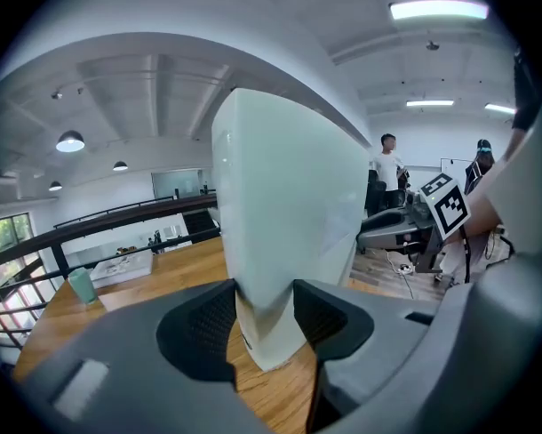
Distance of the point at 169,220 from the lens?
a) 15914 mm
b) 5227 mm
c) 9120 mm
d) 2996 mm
b) 5227 mm
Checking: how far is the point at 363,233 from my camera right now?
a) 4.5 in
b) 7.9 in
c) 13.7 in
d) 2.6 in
b) 7.9 in
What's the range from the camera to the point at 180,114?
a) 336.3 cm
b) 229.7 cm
a) 336.3 cm
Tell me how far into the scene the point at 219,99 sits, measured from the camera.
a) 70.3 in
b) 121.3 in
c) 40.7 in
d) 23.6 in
b) 121.3 in
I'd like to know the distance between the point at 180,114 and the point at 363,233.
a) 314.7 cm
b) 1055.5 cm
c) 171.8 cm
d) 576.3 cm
d) 576.3 cm
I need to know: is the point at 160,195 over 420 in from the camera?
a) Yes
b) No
b) No
